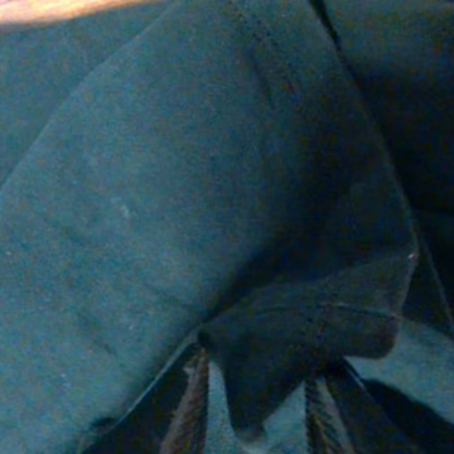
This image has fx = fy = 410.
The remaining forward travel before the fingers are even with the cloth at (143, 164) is 50 mm.
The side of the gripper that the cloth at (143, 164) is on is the left.
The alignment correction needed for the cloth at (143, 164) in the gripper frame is 35 mm left and 36 mm up.
